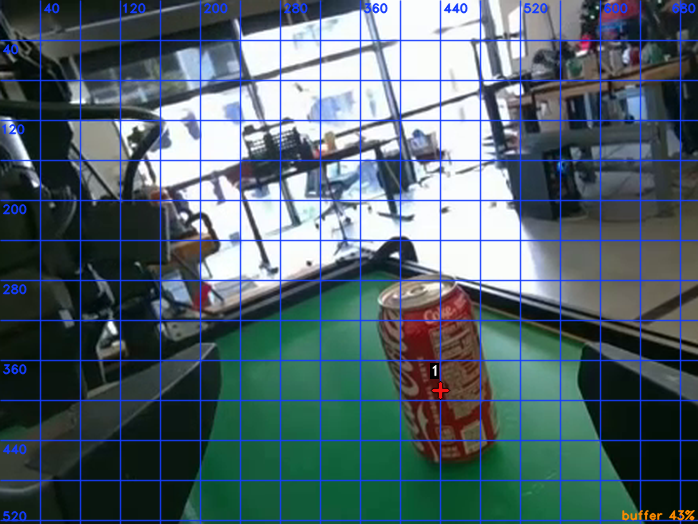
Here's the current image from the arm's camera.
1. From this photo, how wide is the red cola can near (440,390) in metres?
0.060 meters
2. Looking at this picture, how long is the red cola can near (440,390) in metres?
0.127 meters
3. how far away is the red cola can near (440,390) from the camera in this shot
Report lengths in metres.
0.328 meters
